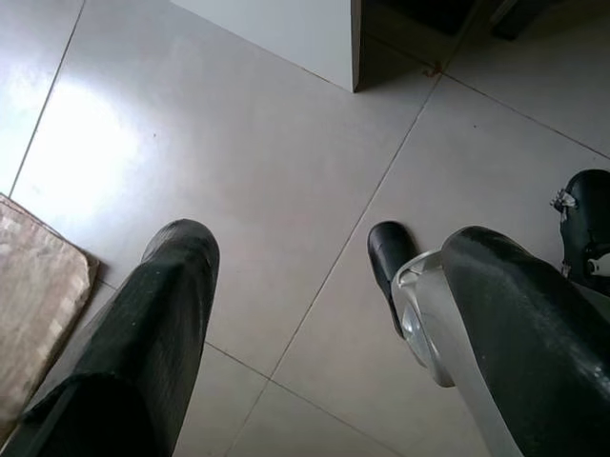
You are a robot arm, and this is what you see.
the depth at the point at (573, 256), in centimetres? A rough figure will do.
57 cm.
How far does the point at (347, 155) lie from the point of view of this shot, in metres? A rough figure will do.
0.63 m.
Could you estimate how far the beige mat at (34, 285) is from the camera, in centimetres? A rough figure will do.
72 cm.
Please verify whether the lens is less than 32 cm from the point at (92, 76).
No.
